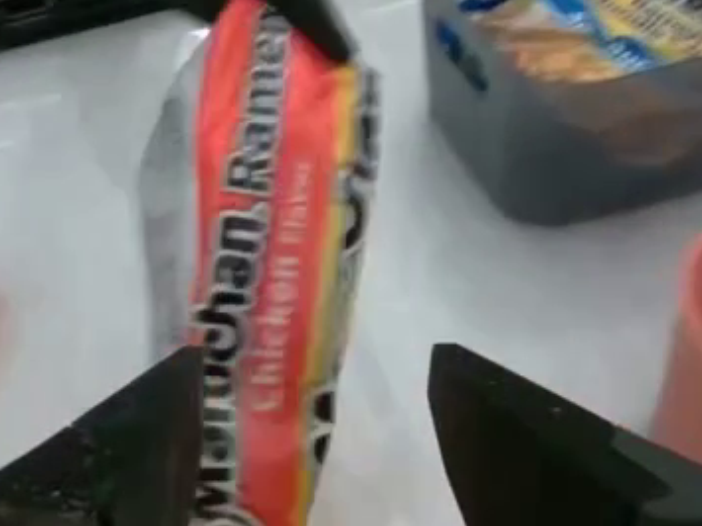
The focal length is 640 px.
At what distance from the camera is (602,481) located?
0.216 ft

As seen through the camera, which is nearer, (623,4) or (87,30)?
(623,4)

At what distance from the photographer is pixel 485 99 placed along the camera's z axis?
11.23 inches

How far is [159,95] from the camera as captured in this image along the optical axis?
1.278ft

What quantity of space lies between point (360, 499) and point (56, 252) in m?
0.191

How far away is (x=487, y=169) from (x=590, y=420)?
23.7 cm

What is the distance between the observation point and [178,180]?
12.1cm

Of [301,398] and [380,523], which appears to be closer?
[301,398]

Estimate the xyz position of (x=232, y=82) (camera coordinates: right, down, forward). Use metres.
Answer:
(-0.023, -0.034, 0.118)

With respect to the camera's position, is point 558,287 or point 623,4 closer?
point 558,287

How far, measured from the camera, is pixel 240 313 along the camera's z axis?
11.5 centimetres

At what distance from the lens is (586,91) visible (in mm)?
247

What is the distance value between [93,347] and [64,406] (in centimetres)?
2.9

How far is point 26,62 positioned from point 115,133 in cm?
13.2

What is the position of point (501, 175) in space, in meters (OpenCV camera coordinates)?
(0.065, -0.039, 0.296)

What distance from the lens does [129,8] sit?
46.0 cm

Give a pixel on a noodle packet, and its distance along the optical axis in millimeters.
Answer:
[262, 297], 116 millimeters

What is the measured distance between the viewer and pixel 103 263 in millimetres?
295
